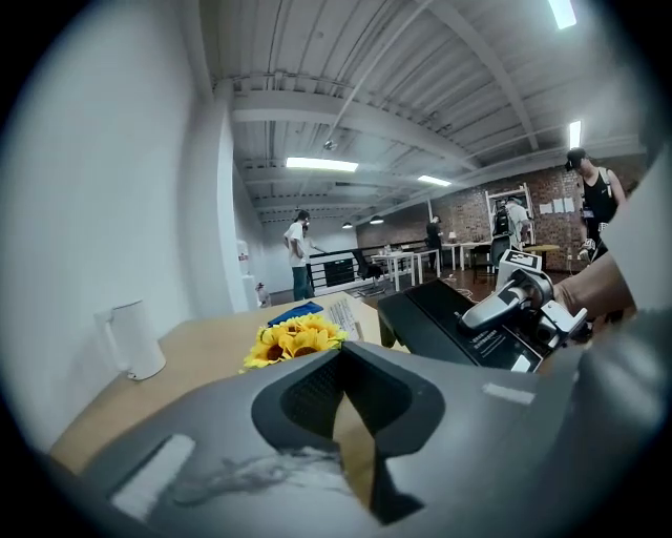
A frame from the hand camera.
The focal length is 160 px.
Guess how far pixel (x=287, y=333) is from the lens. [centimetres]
About 22.5 centimetres.

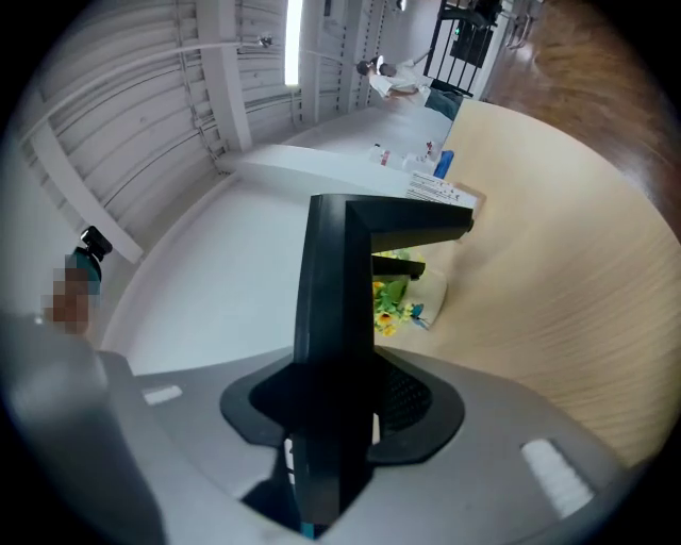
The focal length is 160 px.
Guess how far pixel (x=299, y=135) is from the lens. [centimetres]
About 205.9 centimetres.

